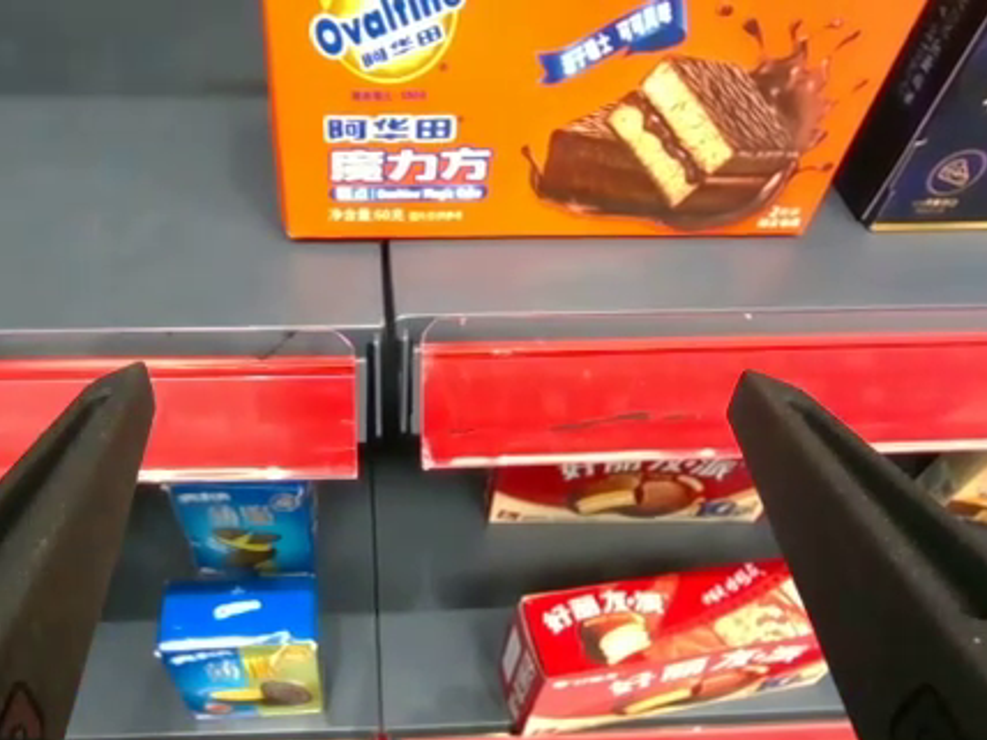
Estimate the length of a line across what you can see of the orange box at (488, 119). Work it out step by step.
Physical span ≈ 17.4 cm
Edges: (270, 119), (861, 119)
Apparent span = 861 - 270 = 591 px
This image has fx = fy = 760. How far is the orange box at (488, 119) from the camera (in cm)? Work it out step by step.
Distance = focal length · physical span / apparent span = 760 · 17.4 / 591 = 22.4 cm
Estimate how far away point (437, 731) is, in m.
0.535
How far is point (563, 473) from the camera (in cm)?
58.5
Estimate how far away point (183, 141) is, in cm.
29.0
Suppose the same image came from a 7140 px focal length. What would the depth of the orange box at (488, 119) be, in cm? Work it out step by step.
Distance = focal length · physical span / apparent span = 7140 · 17.4 / 591 = 210.2 cm
